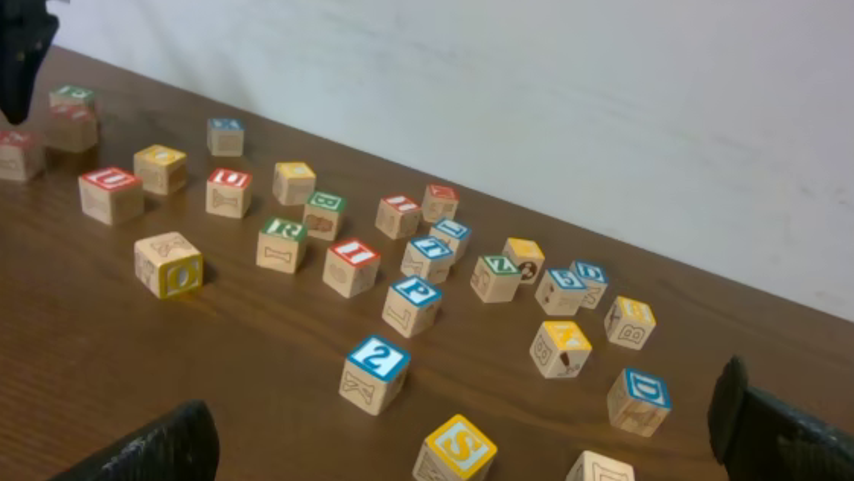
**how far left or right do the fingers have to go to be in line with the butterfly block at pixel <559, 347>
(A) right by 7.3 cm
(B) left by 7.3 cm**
(A)

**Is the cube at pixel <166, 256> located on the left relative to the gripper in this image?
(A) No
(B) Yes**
(B)

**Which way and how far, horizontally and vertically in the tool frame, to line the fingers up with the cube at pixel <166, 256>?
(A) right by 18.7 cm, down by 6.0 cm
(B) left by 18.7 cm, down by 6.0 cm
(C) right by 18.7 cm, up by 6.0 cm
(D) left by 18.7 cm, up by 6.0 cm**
(B)

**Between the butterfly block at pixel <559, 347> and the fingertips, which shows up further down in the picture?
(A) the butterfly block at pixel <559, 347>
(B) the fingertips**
(B)

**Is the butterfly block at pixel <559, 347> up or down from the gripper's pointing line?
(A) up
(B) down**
(B)

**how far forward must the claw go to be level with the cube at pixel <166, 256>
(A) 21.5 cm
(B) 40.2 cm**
(A)

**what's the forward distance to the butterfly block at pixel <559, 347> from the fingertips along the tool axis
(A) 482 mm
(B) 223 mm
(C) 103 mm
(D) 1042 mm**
(B)

